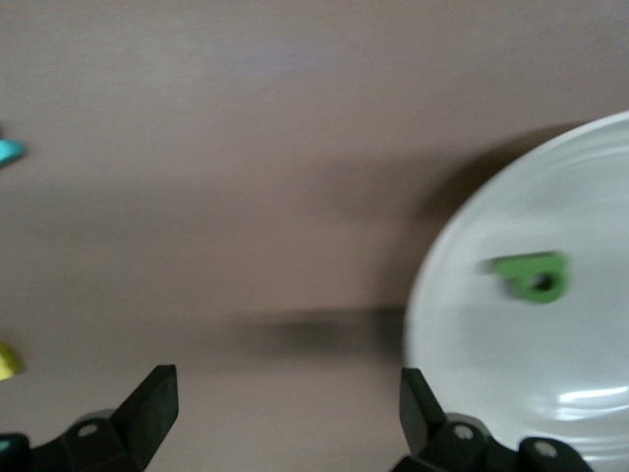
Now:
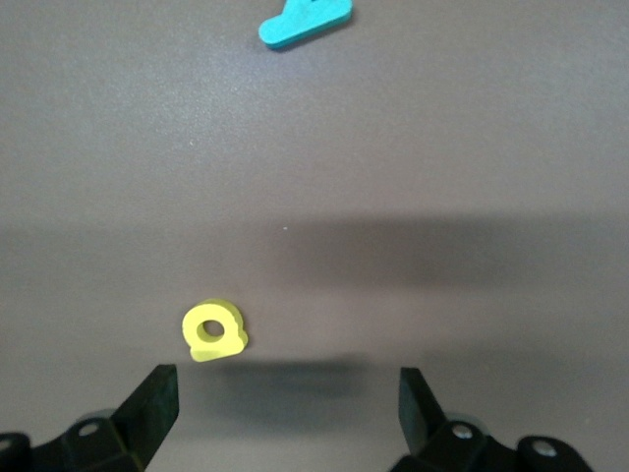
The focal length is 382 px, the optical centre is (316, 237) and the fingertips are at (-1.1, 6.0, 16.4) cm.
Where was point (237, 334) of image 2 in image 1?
[5, 366]
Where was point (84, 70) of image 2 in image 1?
out of view
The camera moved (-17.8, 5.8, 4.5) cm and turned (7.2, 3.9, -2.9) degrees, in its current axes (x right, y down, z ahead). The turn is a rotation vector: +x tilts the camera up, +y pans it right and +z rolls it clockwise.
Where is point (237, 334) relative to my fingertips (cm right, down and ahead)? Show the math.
Same point in image 1: (5, 366)
Lens distortion: small
Without the rotation = (5, 366) rotated by (-7.2, -3.9, 2.9) degrees = (-67, 414)
Shift in x = -67 − 237 = -304 px
Pixels from centre = -67 − 316 = -383 px
Depth = (focal length × move right − pixels from centre × move ahead) ÷ shift = (382 × (-17.8) − (-383) × 4.5) ÷ (-304) = (-6799.6 − (-1723.5)) ÷ (-304) = -5076.1 ÷ (-304) = 16.7 cm
Right of the camera = (x − centre x) × depth ÷ focal length = (237 − 316) × 16.7 ÷ 382 = -3.5 cm
Down from the camera = (y − centre y) × depth ÷ focal length = (334 − 237) × 16.7 ÷ 382 = 4.2 cm
Offset = (right, down, depth) − fingertips = (-3.5, 4.2, 16.7) − (-1.1, 6.0, 16.4) = (-2.4, -1.8, 0.3) cm
Would closing now pinch that exact spot? maybe
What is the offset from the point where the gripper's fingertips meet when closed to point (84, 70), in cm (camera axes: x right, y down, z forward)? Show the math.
Same point in image 1: out of view, so can't triangulate
Estimated depth ≈ 15.3 cm
Right of the camera ≈ -9.5 cm
Down from the camera ≈ -6.8 cm
Offset = (right, down, depth) − fingertips = (-9.5, -6.8, 15.3) − (-1.1, 6.0, 16.4) = (-8.4, -12.8, -1.1) cm
Would closing now pinch that exact spot? no
